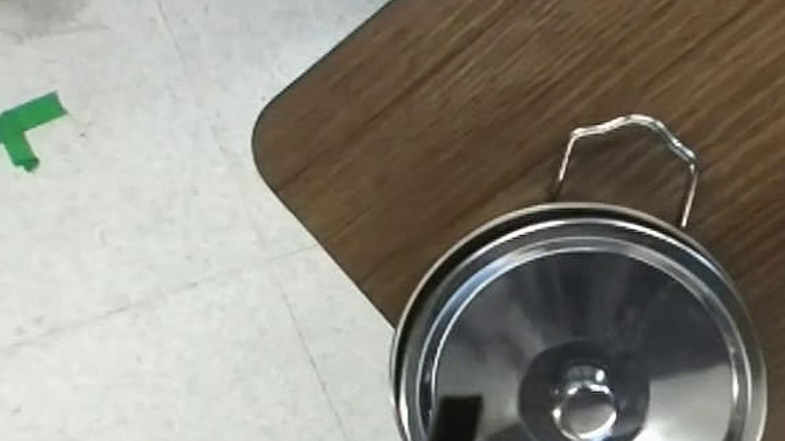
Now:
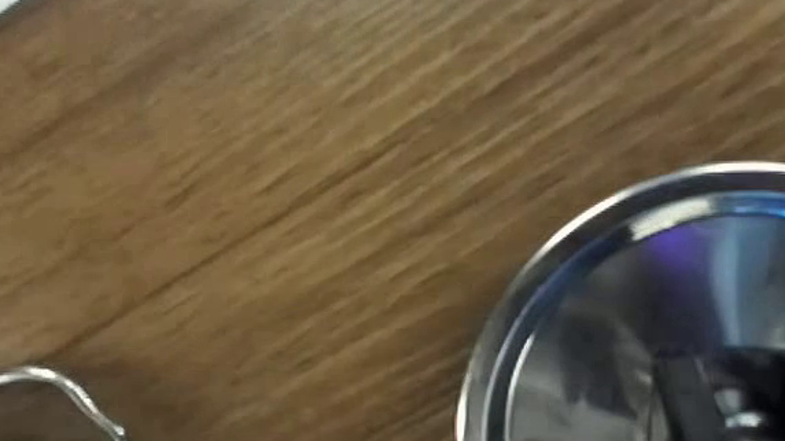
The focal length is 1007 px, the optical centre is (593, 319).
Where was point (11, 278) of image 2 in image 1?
[538, 85]
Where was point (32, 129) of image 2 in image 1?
out of view
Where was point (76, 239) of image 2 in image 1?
[586, 50]
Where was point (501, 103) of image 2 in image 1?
out of view
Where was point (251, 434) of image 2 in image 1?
[714, 190]
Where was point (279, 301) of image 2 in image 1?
[736, 82]
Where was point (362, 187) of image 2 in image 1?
out of view
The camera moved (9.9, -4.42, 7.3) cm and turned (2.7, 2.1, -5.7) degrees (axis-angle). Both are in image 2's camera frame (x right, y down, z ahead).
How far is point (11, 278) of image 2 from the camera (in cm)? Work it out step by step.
Same point in image 1: (538, 85)
Lens distortion: small
With the camera's turn undone = (538, 85) rotated by (-2.7, -2.1, 5.7) degrees = (523, 128)
Shift in x = 523 - 11 = 512 px
Pixels from centre = 523 - 593 = -70 px
Depth = (focal length × move right - pixels from centre × move ahead) / shift = (1007 × 9.9 - (-70) × 7.3) / 512 = (9969.3 - (-511)) / 512 = 10480.3 / 512 = 20.5 cm
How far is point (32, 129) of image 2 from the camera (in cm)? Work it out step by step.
Same point in image 1: out of view, so can't triangulate
Estimated depth ≈ 19.8 cm
